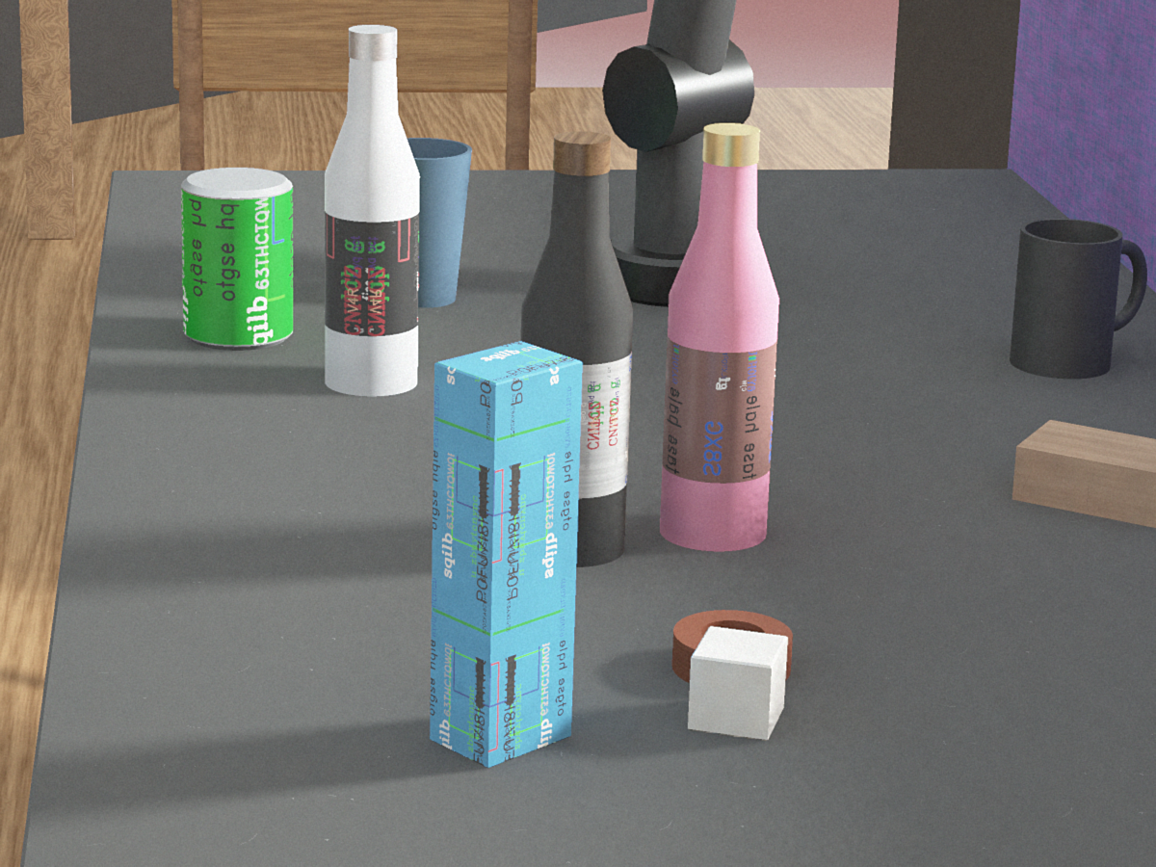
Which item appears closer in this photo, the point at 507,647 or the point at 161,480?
the point at 507,647

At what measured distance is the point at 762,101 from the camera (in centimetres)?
622.0

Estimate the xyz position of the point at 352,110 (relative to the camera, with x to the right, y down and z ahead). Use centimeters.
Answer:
(-14.1, -20.2, 173.4)

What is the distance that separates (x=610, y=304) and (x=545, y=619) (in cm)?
25.3

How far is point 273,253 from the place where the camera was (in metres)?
1.84

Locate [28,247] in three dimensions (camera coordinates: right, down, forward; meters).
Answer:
(-0.967, -0.328, 4.871)

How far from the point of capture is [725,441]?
1510 millimetres

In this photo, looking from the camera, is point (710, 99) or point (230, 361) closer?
point (230, 361)

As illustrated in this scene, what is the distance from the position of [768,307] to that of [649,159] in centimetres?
50.1

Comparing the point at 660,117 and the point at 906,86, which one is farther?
the point at 906,86

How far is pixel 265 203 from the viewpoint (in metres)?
1.83

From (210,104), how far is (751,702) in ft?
16.03

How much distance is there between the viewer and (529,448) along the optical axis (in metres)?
1.23

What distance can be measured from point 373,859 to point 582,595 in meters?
0.32

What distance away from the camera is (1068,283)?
183.1 centimetres

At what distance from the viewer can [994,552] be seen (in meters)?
1.54

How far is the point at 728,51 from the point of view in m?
1.98

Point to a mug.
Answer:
(1071,297)

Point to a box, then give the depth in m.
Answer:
(504, 550), 1.233 m
